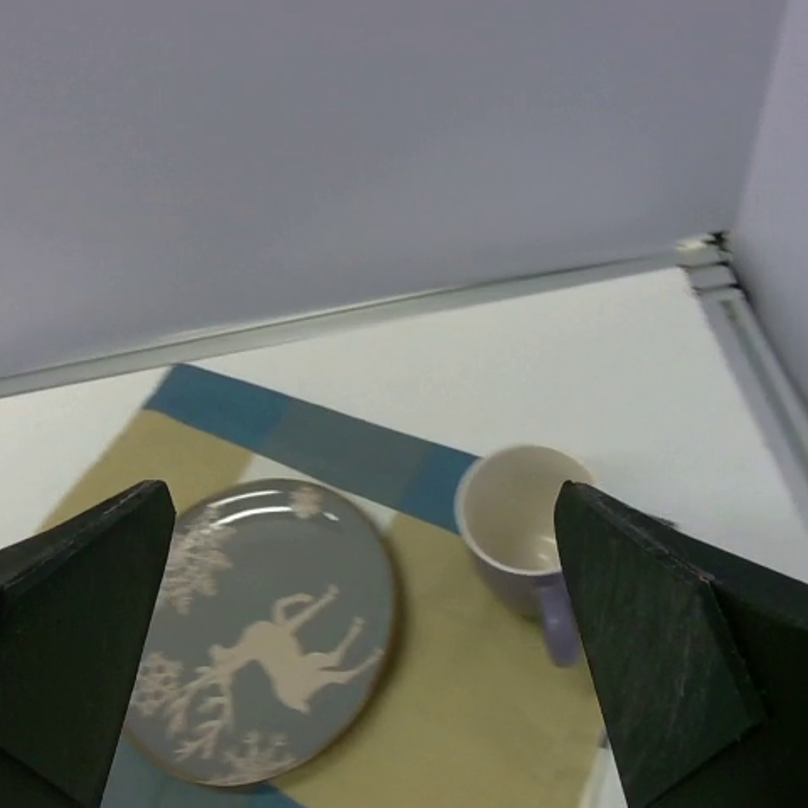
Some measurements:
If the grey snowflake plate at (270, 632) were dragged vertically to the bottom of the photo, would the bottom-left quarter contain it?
yes
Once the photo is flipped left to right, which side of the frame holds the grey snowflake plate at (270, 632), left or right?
right
